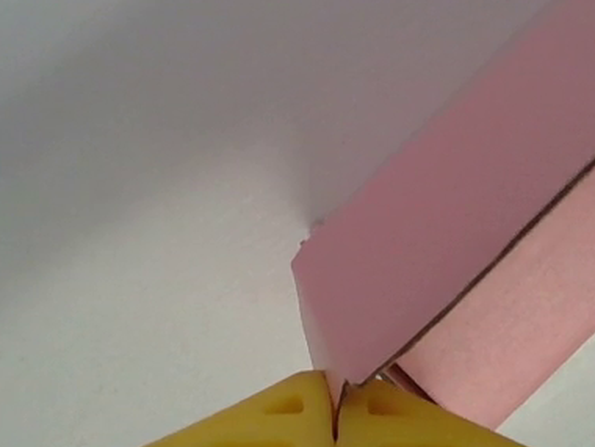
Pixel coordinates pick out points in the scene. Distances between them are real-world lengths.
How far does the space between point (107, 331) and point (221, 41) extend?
10.1 cm

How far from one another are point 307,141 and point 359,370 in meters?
0.125

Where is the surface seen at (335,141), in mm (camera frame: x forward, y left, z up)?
(200, -13, 27)

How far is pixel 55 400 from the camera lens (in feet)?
0.680

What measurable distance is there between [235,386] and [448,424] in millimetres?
143

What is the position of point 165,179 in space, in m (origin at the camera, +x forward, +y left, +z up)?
(0.200, 0.042, 0.014)

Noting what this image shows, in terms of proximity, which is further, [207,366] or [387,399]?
[207,366]

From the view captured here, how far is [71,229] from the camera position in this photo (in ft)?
0.659

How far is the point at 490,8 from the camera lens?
0.196m

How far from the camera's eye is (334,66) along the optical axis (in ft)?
0.648

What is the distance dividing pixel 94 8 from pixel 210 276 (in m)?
0.093

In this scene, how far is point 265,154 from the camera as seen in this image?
0.201m

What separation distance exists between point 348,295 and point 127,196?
4.61 inches

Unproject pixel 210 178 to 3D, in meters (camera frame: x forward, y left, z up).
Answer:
(0.201, 0.028, 0.015)

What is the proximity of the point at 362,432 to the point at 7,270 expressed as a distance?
0.533 ft

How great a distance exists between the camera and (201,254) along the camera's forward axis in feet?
0.668

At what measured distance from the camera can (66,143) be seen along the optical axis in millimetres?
198

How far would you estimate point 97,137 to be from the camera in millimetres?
198

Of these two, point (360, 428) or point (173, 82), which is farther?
point (173, 82)

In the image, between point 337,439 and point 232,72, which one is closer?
point 337,439

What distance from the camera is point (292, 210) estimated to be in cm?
20.3
